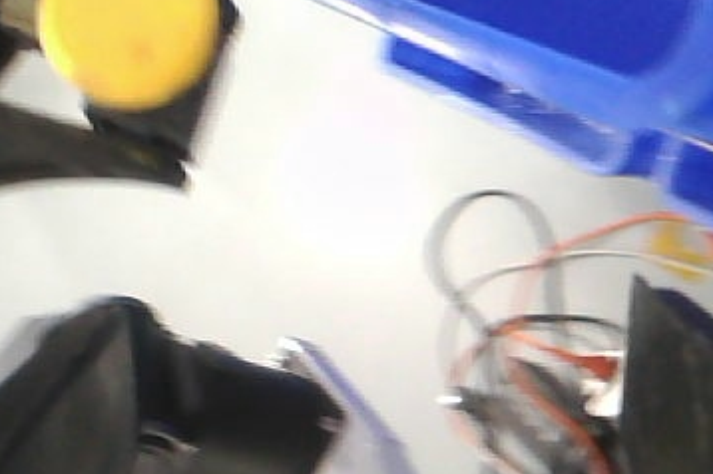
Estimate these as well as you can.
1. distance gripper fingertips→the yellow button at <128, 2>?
0.120 m
